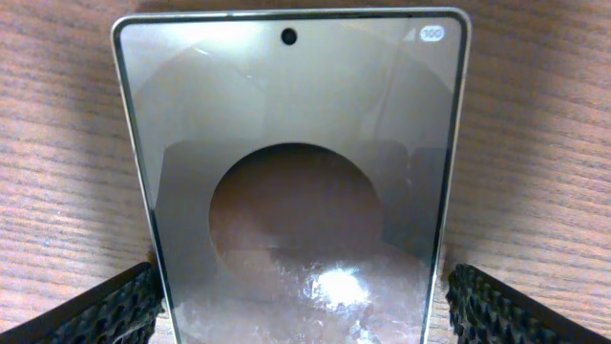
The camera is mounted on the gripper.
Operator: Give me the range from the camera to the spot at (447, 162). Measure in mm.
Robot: 84 millimeters.
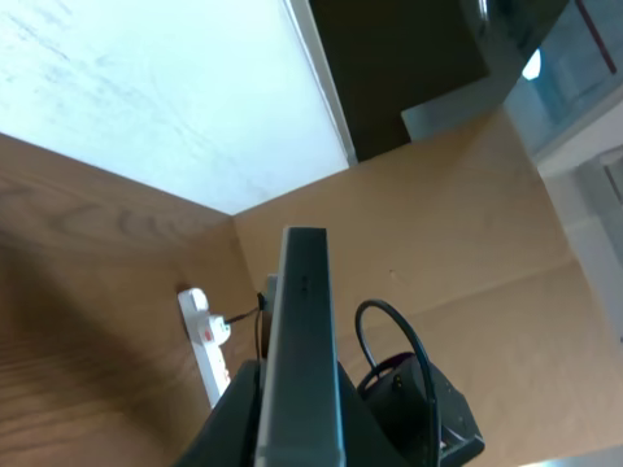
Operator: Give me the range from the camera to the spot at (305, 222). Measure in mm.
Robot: 1142 millimeters.
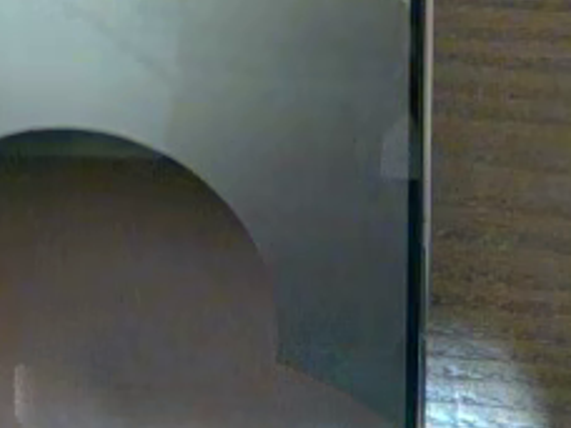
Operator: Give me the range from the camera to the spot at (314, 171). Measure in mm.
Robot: 96 millimeters.
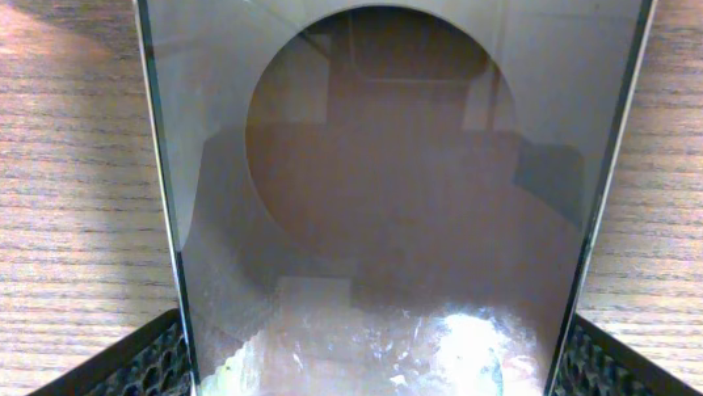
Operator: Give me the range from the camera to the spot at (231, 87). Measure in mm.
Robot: 75 millimeters.
